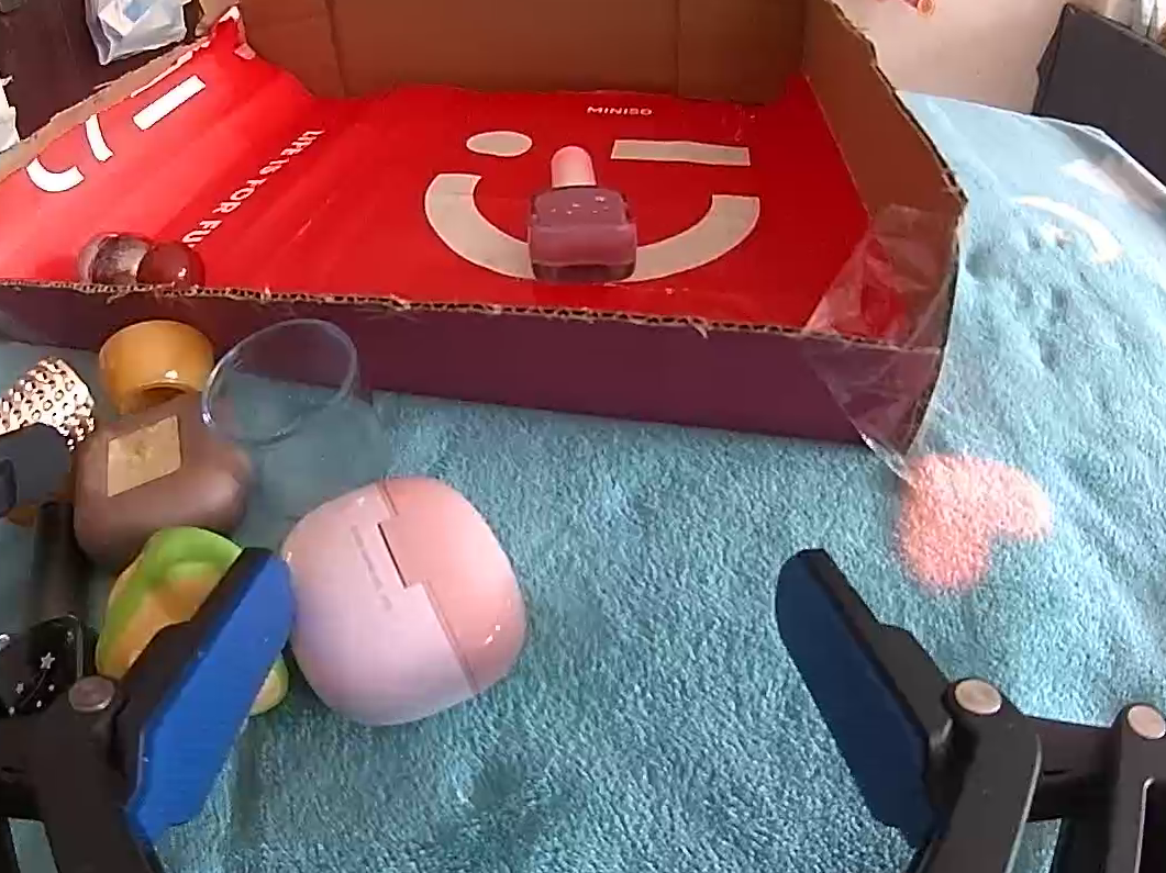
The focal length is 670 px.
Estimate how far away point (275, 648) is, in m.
0.100
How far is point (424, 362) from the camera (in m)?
0.170
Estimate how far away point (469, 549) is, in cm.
12.3
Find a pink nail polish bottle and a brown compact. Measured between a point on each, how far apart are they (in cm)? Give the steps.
Pink nail polish bottle: pixel (583, 227), depth ≈ 20.8 cm
Brown compact: pixel (148, 471), depth ≈ 14.8 cm
Difference across the image ≈ 13.2 cm
Depth difference = 20.8 − 14.8 = 6.0 cm
Distance = √(difference across the image² + depth difference²) = √(13.2² + 6.0²) = 14.5 cm
